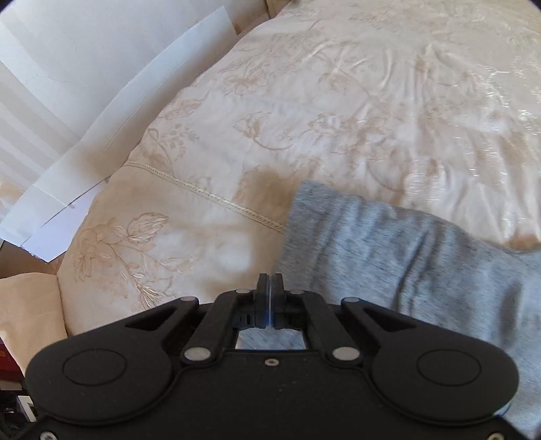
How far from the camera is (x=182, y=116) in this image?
326 mm

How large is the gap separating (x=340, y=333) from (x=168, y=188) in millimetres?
277

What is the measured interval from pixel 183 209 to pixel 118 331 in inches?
8.89

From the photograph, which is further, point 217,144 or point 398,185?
point 217,144

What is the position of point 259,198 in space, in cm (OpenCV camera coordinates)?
(-1.5, -2.9, 26.0)

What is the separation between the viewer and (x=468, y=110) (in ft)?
0.784

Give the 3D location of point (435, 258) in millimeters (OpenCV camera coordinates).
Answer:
(142, 28, 191)

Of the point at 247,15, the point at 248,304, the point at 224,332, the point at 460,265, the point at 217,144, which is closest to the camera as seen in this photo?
the point at 224,332

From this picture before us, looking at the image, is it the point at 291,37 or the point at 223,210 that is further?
the point at 291,37

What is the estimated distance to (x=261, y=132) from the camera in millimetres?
291

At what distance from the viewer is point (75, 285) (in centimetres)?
26.1

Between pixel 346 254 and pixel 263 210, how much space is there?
9.3 cm

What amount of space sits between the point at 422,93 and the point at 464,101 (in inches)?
2.73

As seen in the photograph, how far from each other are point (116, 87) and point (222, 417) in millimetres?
903

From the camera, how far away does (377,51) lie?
11.94 inches

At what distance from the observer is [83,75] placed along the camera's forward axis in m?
0.486

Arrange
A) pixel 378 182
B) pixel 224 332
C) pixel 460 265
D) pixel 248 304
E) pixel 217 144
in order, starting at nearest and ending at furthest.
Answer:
pixel 224 332
pixel 248 304
pixel 460 265
pixel 378 182
pixel 217 144

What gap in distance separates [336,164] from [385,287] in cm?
13.2

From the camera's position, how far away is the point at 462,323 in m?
0.166

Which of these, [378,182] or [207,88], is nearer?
[378,182]

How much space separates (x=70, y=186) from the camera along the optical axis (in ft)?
2.080

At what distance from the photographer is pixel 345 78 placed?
0.292m

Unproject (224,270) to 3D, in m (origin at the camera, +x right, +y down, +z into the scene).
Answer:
(-0.048, 0.042, 0.239)
